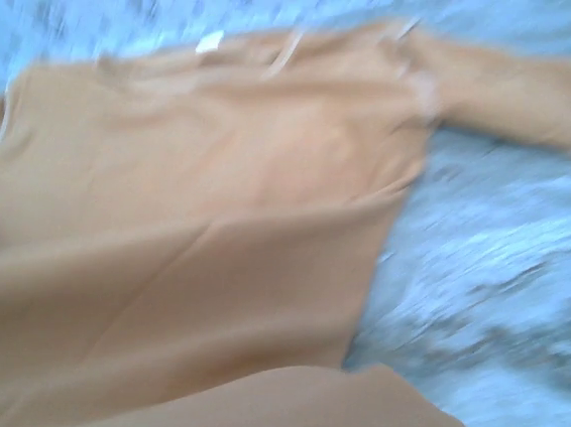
For alignment with the small white neck tag at (209,40), would you move the gripper left or right? -> Left.
distance camera the small white neck tag at (209,40)
(Unit: centimetres) -> 44.0cm.
For pointing straight at the small white neck tag at (209,40), is the needed shift up or down in the camera frame? -> Up.
